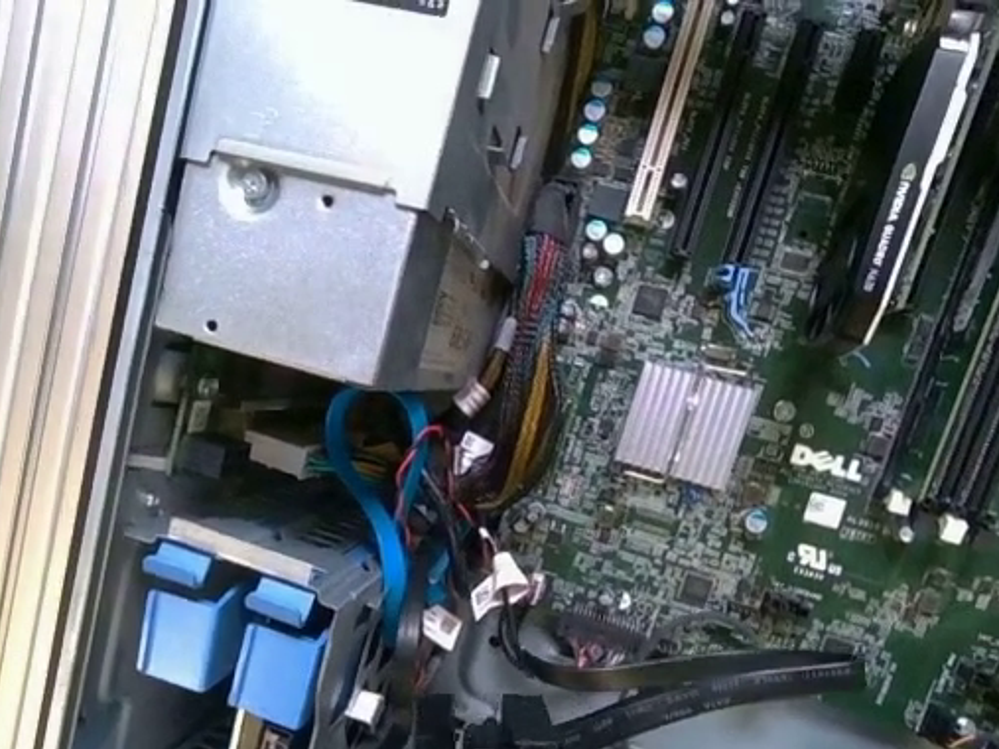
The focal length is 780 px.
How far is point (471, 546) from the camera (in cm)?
26.9
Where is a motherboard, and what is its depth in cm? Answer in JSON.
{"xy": [747, 274], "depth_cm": 28.3}
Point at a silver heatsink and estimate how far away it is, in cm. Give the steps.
Location: (690, 414)
Edge pixels: (630, 407), (741, 442)
Size in pixels = √((741 - 630)² + (442 - 407)²) = 116 px
Actual size ≈ 4.3 cm
Distance = focal length · actual size / size in pixels = 780 · 4.3 / 116 = 28.9 cm
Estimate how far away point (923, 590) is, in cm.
29.5
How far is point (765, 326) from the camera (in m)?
0.297
